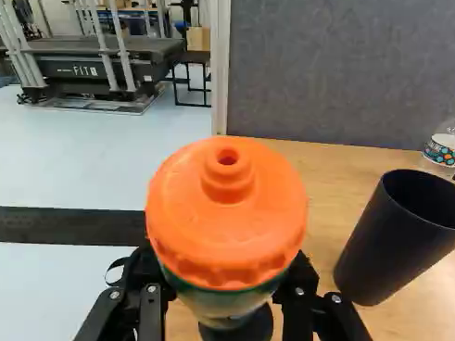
<question>If only the left half of the picture were kept, would the black tumbler seen at (417, 218) be cropped out?</question>
<answer>yes</answer>
<question>With the gripper at the image centre, which of its sides is more likely to bump the black tumbler seen at (417, 218), right or left?</question>
<answer>right</answer>
